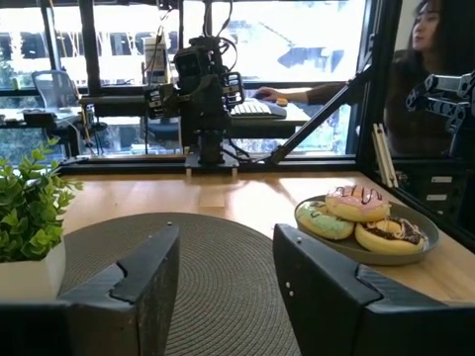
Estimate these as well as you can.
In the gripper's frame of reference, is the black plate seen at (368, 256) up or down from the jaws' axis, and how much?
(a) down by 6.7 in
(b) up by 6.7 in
(a) down by 6.7 in
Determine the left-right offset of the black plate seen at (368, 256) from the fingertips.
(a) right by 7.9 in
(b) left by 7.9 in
(a) right by 7.9 in
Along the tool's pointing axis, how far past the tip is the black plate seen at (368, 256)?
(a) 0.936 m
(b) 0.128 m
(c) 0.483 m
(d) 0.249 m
(d) 0.249 m
